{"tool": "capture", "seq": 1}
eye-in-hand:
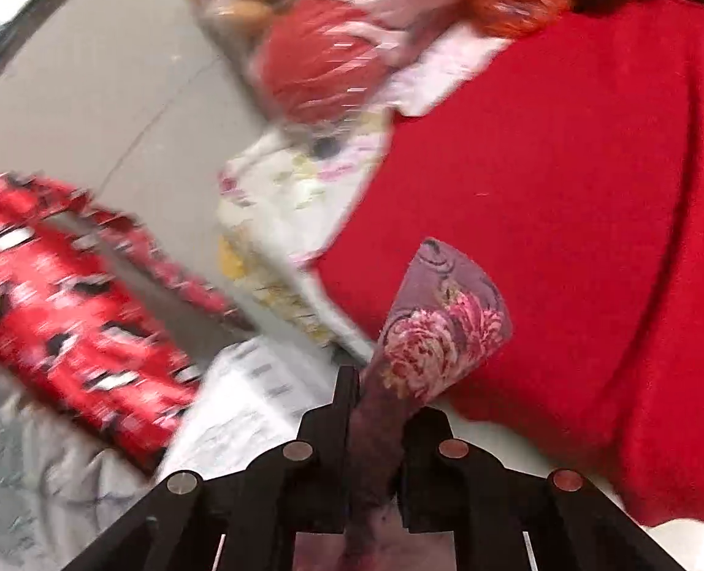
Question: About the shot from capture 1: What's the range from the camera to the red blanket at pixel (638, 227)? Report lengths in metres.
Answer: 0.148 m

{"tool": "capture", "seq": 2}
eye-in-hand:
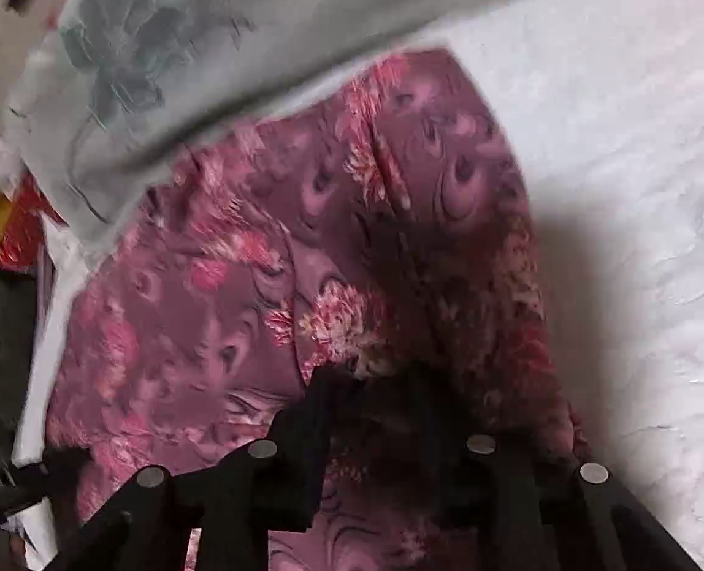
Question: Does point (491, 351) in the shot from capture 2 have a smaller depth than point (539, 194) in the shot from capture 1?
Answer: yes

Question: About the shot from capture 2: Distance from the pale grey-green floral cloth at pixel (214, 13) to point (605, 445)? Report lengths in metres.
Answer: 0.314 m

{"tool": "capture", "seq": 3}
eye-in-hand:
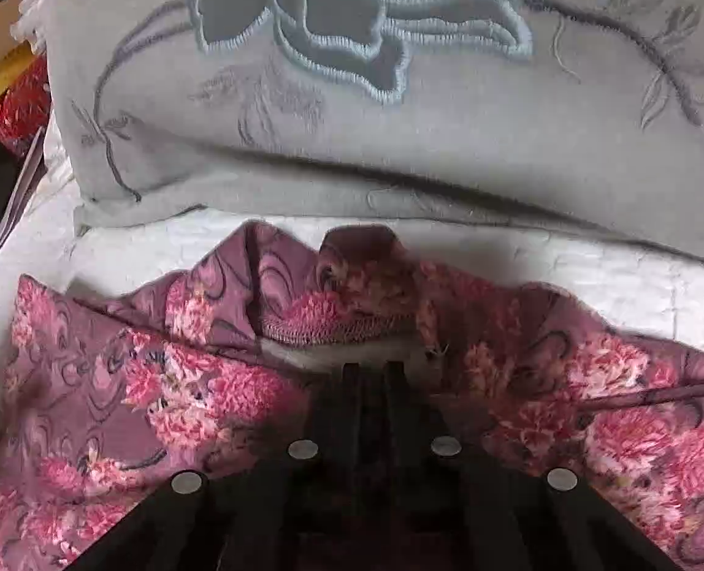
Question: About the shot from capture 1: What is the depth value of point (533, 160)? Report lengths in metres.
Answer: 0.212 m

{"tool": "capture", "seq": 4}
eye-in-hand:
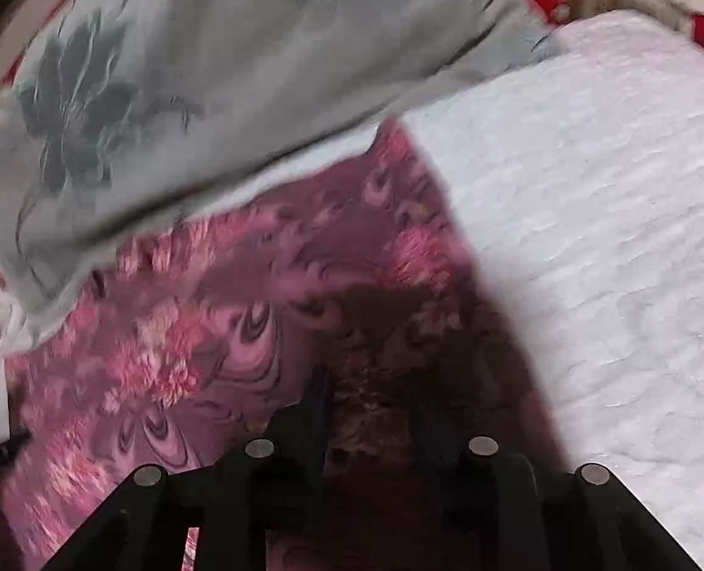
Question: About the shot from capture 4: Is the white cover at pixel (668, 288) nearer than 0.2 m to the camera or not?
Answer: yes

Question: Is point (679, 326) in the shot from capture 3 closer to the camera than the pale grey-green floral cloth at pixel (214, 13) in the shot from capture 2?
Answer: yes

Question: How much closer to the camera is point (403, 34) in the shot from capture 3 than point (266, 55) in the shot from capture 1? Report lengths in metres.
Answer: 0.245 m

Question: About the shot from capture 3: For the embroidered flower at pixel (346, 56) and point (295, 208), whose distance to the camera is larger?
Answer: point (295, 208)

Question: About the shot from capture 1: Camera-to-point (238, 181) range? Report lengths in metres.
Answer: 0.516 m

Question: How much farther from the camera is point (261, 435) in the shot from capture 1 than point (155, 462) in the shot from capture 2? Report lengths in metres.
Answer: 0.065 m

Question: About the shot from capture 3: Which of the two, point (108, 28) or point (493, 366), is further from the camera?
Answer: point (108, 28)

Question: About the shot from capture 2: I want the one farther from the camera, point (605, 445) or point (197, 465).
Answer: point (197, 465)

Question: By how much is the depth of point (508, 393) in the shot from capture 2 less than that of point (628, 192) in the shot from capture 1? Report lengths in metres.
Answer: 0.067 m

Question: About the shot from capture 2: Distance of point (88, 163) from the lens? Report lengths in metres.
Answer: 0.302 m

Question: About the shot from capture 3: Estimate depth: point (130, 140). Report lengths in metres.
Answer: 0.169 m

